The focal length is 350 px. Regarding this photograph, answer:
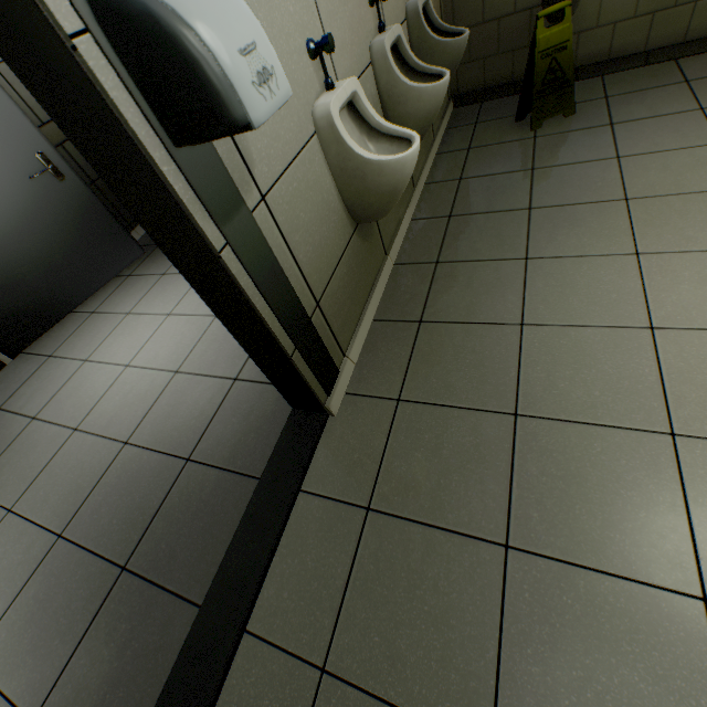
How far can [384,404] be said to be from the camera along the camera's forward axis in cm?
167

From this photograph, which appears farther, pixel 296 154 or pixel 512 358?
pixel 512 358

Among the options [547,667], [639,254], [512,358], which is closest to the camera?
[547,667]

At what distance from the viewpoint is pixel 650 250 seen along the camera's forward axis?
1770 millimetres

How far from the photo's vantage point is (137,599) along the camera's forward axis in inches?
56.6

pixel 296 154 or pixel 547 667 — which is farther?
pixel 296 154

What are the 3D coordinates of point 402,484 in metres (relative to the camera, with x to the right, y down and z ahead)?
(0.20, 0.52, 1.41)

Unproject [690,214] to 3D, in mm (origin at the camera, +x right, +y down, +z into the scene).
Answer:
(1751, -719, 1834)

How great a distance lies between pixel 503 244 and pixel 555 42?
68.6 inches

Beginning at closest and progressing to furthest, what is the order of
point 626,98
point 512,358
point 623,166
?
point 512,358, point 623,166, point 626,98

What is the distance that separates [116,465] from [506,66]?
4465mm

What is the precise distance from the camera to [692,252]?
1.69 metres

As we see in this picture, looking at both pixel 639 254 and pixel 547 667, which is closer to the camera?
pixel 547 667

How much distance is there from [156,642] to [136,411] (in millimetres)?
1263

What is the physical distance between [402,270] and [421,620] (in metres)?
1.79

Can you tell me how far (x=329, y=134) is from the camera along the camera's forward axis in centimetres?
141

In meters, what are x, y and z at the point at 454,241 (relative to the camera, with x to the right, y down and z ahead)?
(0.65, -0.72, 2.28)

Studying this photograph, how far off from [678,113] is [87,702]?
445cm

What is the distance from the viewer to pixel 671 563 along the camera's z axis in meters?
1.03

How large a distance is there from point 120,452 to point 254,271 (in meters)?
1.54

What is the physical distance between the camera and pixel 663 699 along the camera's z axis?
88cm

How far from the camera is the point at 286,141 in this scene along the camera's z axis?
4.15ft

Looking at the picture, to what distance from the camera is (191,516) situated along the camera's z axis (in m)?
1.60
